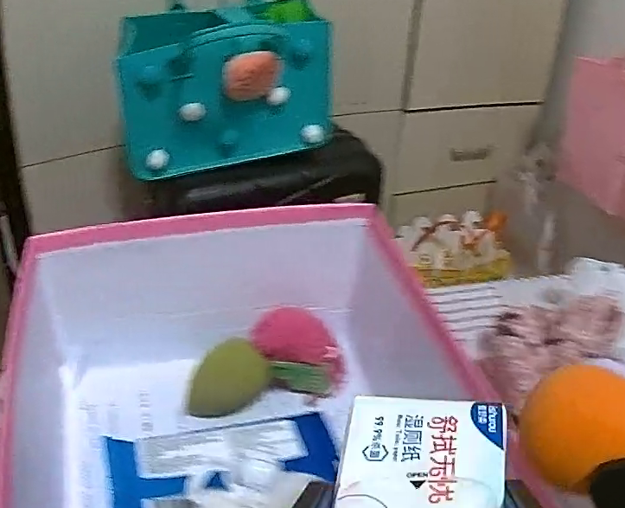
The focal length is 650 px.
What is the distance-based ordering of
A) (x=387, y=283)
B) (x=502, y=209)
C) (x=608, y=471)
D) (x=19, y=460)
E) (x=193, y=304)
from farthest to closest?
(x=502, y=209) → (x=193, y=304) → (x=387, y=283) → (x=19, y=460) → (x=608, y=471)

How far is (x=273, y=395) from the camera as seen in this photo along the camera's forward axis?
0.401 meters

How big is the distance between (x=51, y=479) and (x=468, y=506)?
241 millimetres

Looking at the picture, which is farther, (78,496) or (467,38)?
(467,38)

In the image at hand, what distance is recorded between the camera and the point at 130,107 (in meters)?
0.825

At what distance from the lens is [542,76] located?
4.241ft

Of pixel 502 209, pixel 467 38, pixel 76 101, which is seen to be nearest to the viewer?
pixel 76 101

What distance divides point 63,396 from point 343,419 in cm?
17.8

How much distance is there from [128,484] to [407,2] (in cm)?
99.6

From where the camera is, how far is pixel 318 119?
946 mm

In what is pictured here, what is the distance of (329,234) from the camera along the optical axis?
0.393 meters

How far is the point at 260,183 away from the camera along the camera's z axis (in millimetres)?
930

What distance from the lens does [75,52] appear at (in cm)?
92.5

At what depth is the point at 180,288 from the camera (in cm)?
38.9

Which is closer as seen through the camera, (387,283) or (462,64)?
(387,283)

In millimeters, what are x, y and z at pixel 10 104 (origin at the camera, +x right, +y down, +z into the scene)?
(-479, -246, 924)

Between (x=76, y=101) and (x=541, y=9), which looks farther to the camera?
(x=541, y=9)

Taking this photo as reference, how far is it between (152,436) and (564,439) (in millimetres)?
263

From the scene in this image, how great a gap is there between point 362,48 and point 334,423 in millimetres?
874

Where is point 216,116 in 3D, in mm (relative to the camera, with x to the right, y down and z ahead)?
(-135, -192, 880)

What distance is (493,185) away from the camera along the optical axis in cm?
140.9

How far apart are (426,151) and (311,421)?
1004 millimetres

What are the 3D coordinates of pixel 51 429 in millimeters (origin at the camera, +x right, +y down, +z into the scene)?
(-145, 90, 324)
